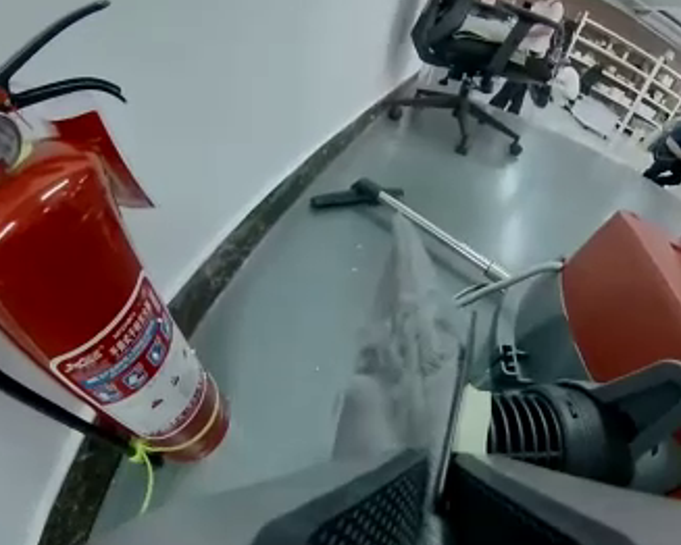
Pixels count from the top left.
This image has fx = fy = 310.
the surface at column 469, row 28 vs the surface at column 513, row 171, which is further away The surface at column 513, row 171.
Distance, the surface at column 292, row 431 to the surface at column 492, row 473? 41.8 cm.
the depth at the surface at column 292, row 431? 43.8 cm.
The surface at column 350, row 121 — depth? 106.8 cm.
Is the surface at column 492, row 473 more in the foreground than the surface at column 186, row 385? Yep.
